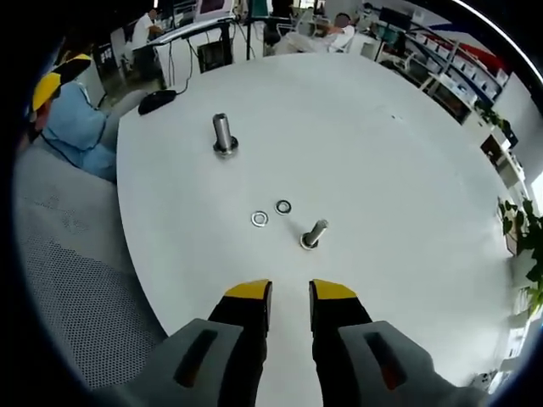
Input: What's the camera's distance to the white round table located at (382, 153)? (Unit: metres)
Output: 0.278 m
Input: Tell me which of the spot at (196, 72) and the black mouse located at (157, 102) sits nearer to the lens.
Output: The black mouse located at (157, 102)
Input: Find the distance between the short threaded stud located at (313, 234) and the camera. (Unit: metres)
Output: 0.161 m
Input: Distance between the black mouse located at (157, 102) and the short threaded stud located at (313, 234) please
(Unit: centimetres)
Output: 45.6 cm
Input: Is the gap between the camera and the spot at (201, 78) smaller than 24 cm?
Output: No
